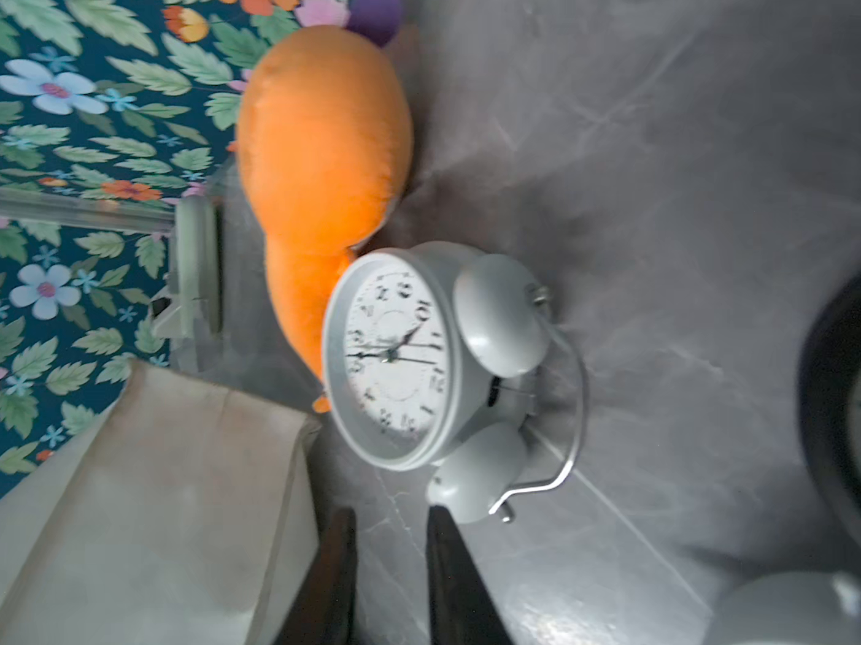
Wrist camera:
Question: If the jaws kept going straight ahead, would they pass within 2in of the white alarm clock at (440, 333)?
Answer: yes

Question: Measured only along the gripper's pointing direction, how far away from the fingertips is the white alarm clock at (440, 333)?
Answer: Roughly 83mm ahead of the tips.

